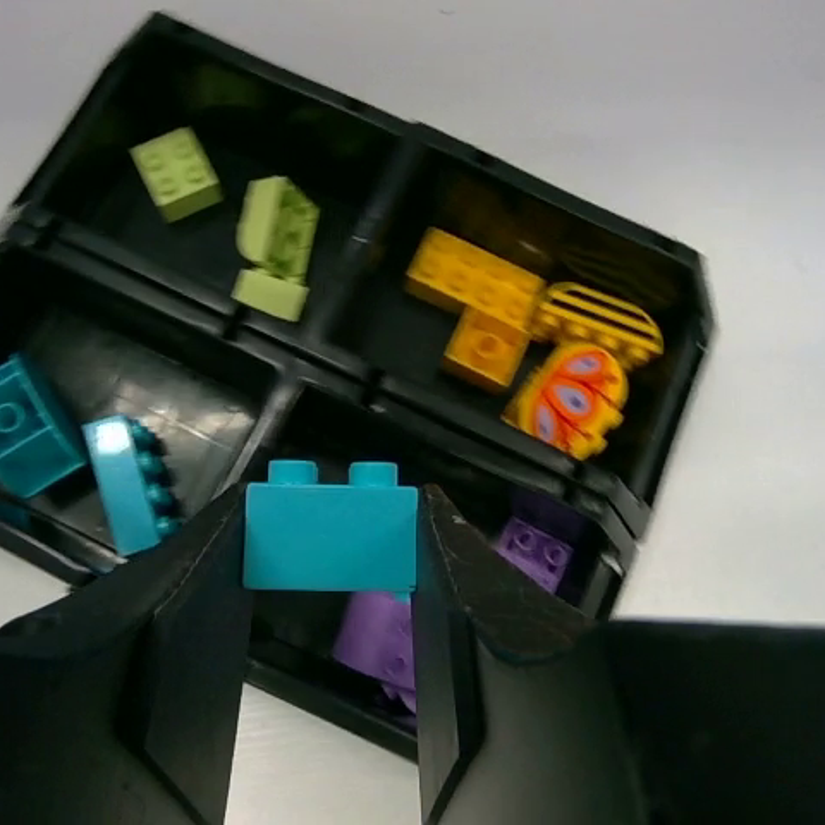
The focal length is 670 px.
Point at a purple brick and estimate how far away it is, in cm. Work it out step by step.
Location: (542, 557)
Opposite edges: (502, 535), (564, 572)
Size in the image = sqrt((564 - 502)^2 + (572 - 535)^2) = 72 px
Real size ≈ 3.3 cm
Distance = focal length * real size / size in the image = 670 * 3.3 / 72 = 30.7 cm
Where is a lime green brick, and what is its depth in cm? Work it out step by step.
Location: (172, 162)
Opposite edges: (160, 139), (196, 211)
Size in the image = sqrt((196 - 160)^2 + (211 - 139)^2) = 80 px
Real size ≈ 4.2 cm
Distance = focal length * real size / size in the image = 670 * 4.2 / 80 = 35.2 cm
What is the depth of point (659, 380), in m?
0.32
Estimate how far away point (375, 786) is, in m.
0.31
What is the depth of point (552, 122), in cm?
39.5
